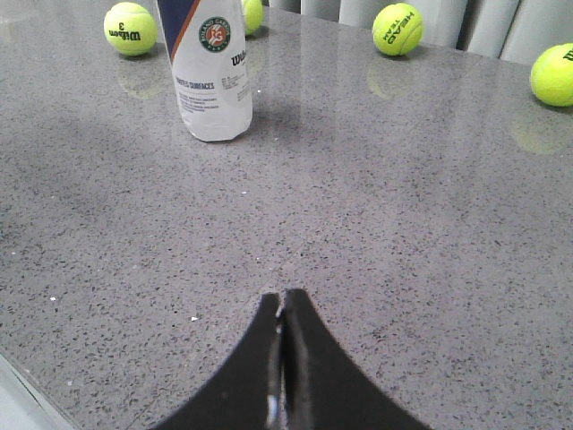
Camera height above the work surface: 25.0 cm
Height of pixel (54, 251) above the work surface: 0.0 cm
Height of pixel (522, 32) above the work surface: 3.7 cm
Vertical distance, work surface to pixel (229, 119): 2.6 cm
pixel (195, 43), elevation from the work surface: 10.5 cm
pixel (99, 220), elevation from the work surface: 0.0 cm
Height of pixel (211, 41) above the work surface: 10.6 cm
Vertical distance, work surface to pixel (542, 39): 3.5 cm
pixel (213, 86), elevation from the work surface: 6.5 cm
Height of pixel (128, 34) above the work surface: 3.3 cm
